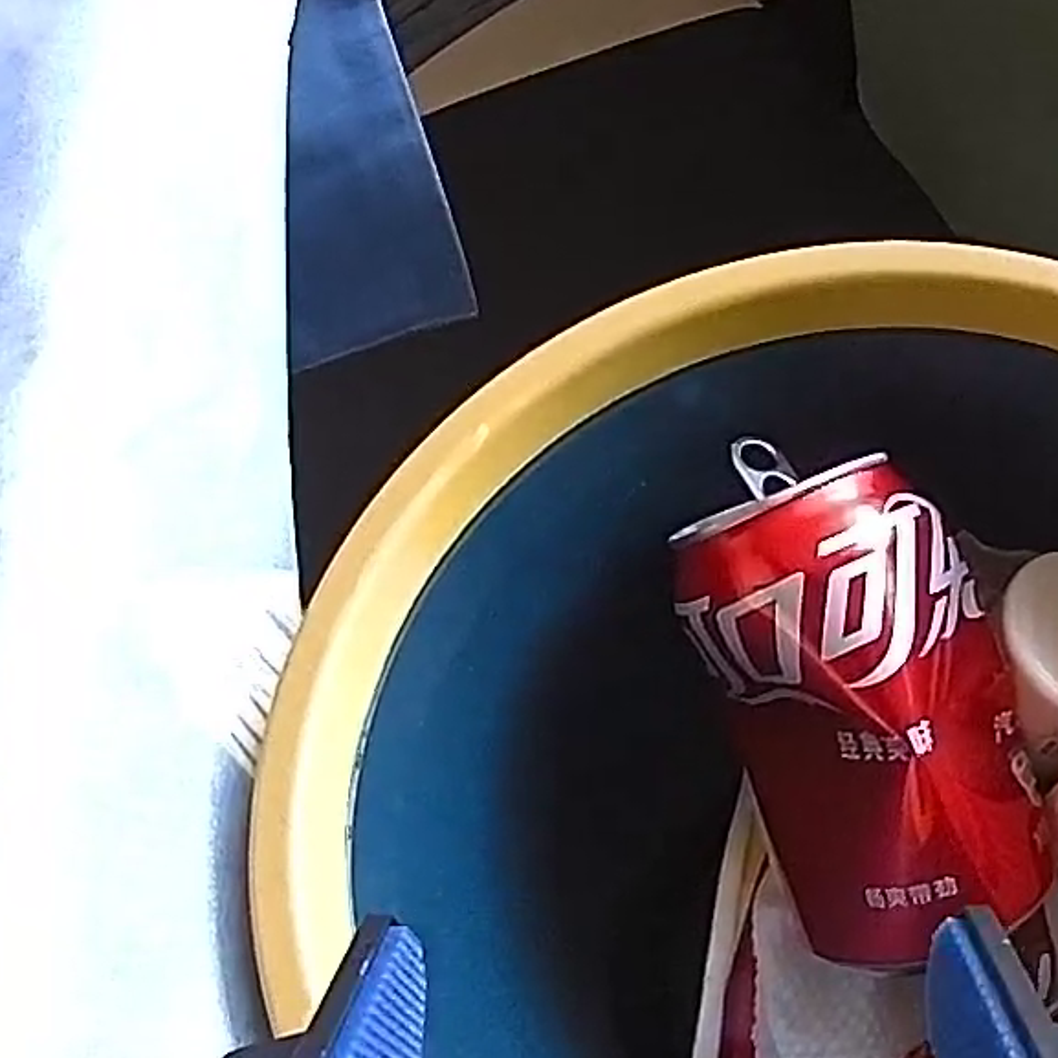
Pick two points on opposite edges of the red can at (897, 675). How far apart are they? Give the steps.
True size ≈ 6.4 cm
Edges: (736, 740), (996, 636)
Size in pixels = √((996 - 736)² + (740 - 636)²) = 280 px
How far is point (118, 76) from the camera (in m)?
0.252
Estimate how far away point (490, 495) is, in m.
0.235
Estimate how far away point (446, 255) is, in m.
0.523
